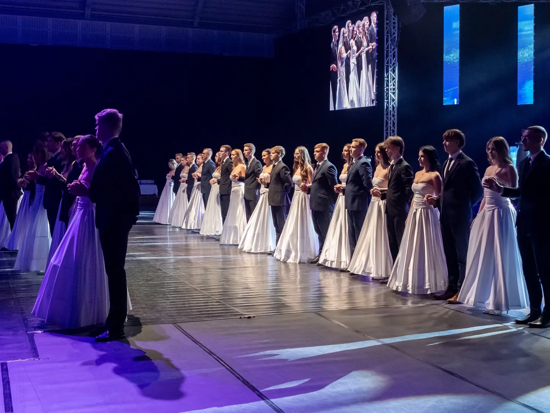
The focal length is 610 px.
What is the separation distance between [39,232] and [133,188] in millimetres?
3537

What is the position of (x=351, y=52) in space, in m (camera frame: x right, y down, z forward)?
(1.88, -3.77, 15.06)

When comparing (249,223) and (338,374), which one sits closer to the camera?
(338,374)

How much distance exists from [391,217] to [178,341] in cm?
314

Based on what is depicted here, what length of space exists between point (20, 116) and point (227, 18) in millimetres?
6903

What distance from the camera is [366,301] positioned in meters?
5.47

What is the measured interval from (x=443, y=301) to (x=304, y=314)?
1391 millimetres

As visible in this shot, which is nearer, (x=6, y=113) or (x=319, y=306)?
(x=319, y=306)

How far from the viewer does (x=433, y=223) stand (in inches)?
227

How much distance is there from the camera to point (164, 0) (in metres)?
18.1

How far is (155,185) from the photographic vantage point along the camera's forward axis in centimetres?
2026

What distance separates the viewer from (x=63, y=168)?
21.8 feet

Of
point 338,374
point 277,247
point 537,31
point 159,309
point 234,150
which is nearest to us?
point 338,374

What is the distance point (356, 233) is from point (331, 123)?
9.44 meters

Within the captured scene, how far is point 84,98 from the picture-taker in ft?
58.6

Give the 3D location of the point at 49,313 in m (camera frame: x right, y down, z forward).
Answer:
(-1.63, 0.77, 4.41)

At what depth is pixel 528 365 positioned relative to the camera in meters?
3.61

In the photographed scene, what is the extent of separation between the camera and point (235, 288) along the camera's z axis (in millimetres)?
6088

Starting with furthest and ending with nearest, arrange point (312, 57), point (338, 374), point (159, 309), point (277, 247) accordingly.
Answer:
point (312, 57)
point (277, 247)
point (159, 309)
point (338, 374)

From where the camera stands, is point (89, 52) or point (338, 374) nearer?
point (338, 374)

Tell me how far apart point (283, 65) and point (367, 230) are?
1283 cm

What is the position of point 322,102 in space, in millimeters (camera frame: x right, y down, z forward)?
(1316, -2846, 16819)

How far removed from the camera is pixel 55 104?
57.8 ft
